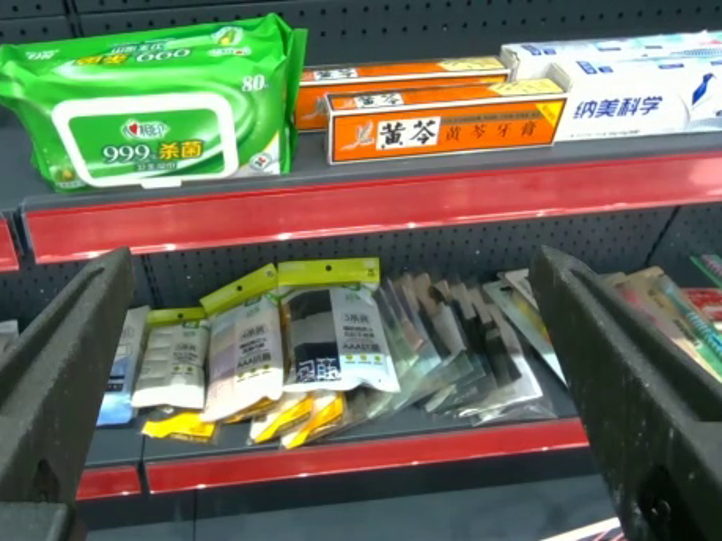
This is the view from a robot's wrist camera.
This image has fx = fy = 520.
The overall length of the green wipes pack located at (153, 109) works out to 18.6 cm.
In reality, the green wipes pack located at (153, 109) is 10.6 cm wide.
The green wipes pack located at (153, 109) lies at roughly 33.5 cm from the camera.
